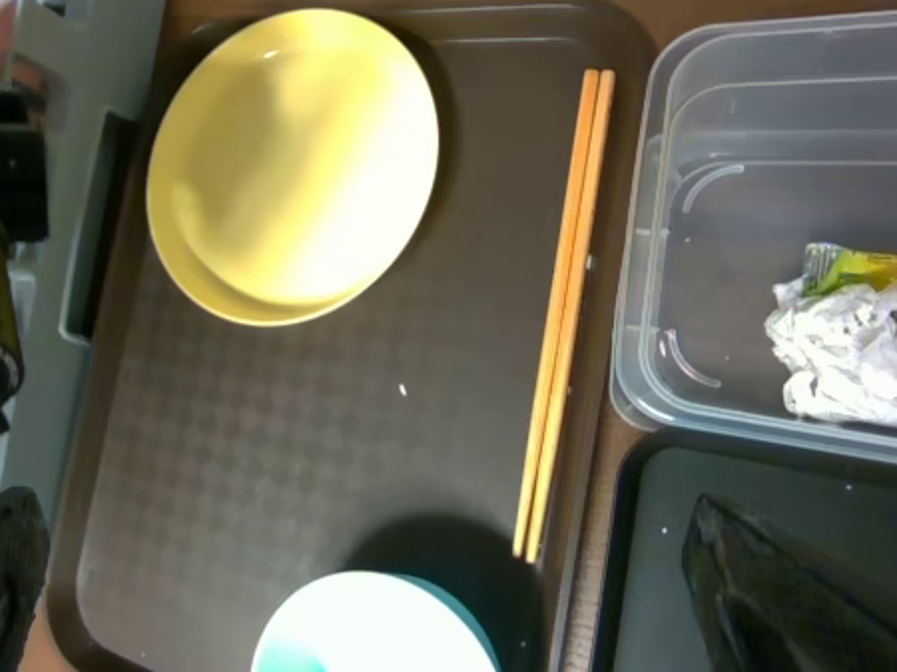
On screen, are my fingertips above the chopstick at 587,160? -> No.
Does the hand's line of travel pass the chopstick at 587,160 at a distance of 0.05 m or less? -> No.
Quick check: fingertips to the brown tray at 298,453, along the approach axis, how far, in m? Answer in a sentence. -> Along where the gripper points, the separation between its tips and the brown tray at 298,453 is 0.220 m.
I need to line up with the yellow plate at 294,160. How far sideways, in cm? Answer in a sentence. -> The TCP must translate sideways to align with the yellow plate at 294,160, by 4.0 cm to the left.
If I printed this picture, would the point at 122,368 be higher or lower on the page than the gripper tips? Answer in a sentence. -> The point at 122,368 is higher in the picture.
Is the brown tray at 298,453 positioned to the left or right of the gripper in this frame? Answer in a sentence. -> With respect to the fingers, the brown tray at 298,453 is located on the left.
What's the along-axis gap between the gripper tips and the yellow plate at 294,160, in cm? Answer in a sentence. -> The yellow plate at 294,160 lies ahead of the gripper tips, along the gripper axis, by 31.5 cm.
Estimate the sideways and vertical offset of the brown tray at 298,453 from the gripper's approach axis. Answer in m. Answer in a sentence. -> Move the gripper 0.034 m to the left and 0.149 m down.
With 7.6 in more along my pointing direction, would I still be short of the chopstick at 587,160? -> Yes.
